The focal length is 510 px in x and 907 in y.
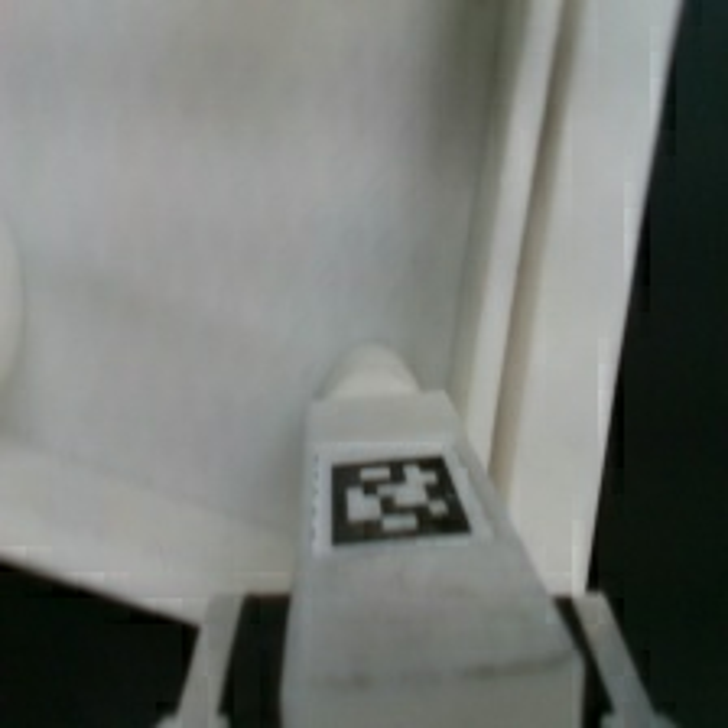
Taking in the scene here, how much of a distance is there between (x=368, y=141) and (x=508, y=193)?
0.042 m

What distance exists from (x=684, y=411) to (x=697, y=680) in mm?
47

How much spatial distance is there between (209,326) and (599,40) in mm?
107

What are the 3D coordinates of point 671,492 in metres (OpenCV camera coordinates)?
(0.088, 0.022, 0.150)

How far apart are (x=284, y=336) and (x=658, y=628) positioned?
0.120m

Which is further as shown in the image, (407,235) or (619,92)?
(407,235)

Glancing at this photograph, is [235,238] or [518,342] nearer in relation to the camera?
[518,342]

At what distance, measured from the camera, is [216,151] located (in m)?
0.142

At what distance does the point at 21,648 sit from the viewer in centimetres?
15.4

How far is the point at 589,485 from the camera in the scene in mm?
121

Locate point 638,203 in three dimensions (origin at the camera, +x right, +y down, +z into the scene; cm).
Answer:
(6.1, -2.0, 11.7)

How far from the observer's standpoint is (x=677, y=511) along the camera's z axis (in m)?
0.150

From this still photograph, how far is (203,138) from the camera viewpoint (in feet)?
0.463

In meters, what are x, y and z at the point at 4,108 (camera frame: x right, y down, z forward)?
(-0.100, -0.038, 0.140)

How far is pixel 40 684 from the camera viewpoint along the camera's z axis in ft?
0.507

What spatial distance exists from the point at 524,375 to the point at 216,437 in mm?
86

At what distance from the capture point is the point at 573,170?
0.117 meters

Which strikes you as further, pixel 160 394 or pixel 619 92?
pixel 160 394

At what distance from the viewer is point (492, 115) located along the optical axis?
133 millimetres

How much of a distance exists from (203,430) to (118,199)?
0.139ft

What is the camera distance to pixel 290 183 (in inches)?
5.61
